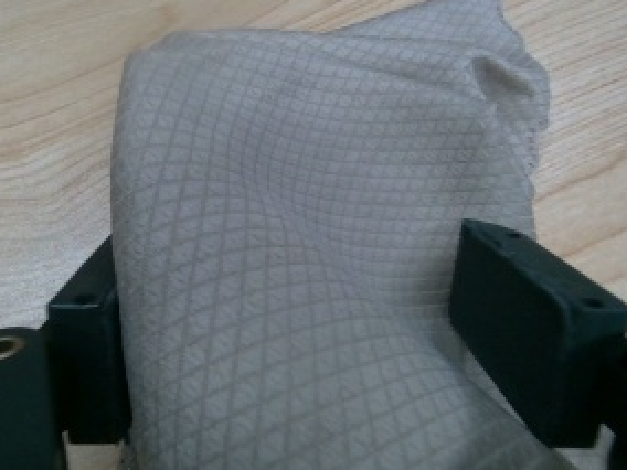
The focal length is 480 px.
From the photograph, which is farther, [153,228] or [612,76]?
[612,76]

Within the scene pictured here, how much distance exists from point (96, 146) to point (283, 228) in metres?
0.071

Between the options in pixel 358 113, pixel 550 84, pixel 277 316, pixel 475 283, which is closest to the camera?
pixel 277 316

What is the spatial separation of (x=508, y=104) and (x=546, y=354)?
7.1 centimetres

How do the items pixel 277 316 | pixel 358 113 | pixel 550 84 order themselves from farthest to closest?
pixel 550 84 → pixel 358 113 → pixel 277 316

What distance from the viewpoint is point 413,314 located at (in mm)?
97

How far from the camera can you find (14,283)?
10.5 cm

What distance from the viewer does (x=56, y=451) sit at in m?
0.045

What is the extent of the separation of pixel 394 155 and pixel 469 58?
0.035m

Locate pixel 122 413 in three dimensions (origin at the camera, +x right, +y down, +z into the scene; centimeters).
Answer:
(-2.7, 2.6, 6.7)

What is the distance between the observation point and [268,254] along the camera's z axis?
7.1 cm

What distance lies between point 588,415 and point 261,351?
45mm

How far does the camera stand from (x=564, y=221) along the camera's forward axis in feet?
0.404

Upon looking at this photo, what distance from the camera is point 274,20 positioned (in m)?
0.140

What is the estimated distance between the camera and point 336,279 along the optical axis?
7.5cm

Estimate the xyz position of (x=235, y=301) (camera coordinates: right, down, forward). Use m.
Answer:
(-0.011, 0.009, 0.066)

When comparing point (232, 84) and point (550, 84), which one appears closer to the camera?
point (232, 84)

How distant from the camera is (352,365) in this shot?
0.213ft

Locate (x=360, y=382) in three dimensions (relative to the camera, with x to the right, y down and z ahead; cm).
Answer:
(0.6, 1.9, 6.4)

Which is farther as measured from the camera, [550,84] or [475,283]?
[550,84]

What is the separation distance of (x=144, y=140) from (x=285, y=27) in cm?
7.8

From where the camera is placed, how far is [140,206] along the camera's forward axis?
0.236 feet

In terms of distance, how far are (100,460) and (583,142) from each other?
0.137 m
